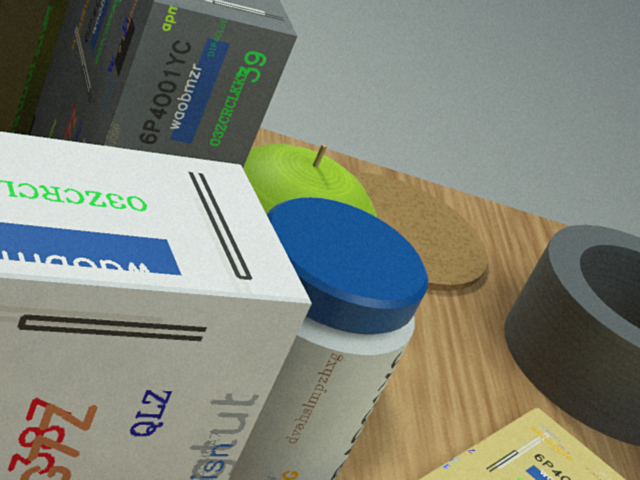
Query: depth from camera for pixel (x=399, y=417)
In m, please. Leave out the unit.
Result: 0.551
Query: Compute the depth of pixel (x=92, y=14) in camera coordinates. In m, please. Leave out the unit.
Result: 0.423
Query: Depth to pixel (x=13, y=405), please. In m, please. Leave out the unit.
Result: 0.306
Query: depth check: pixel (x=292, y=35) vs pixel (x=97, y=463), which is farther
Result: pixel (x=292, y=35)
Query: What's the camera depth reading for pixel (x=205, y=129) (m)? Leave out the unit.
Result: 0.390
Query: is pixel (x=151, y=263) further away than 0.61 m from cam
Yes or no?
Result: no
